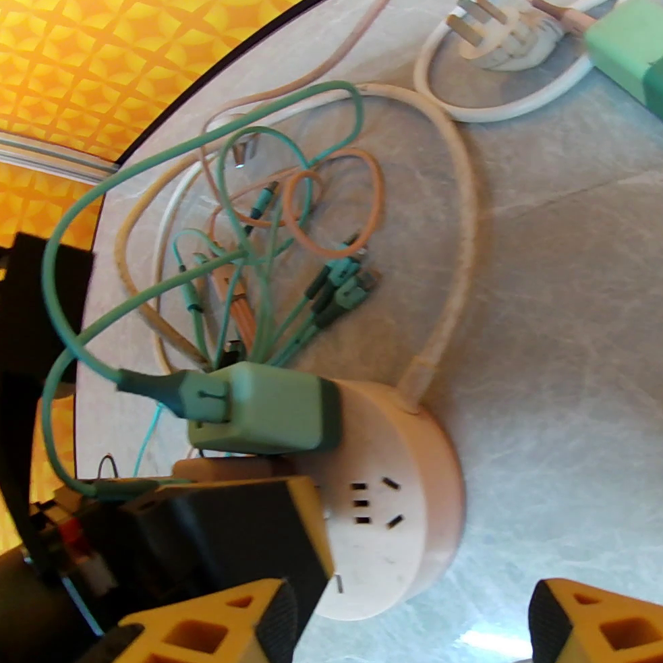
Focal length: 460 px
1. If pixel rows were numbered from the bottom of the photo upward, which of the round beige socket @ (403, 493) or the white plug @ (504, 42) would sit on a lower-numbered row?
the round beige socket
2. Reading the objects left to right like words in a sentence, does the loose green charger @ (660, 62) come before or after the white plug @ (504, 42)?
after
3. Of the two ends of the x-interval covering the round beige socket @ (403, 493) and the green USB plug @ (261, 413), which, left or right, is set by the round beige socket @ (403, 493)?
right
4. Would pushing the round beige socket @ (403, 493) away from the white plug @ (504, 42) send it rightward in this image?
no
5. Would turning the camera right swing it away from or toward the loose green charger @ (660, 62)?
toward
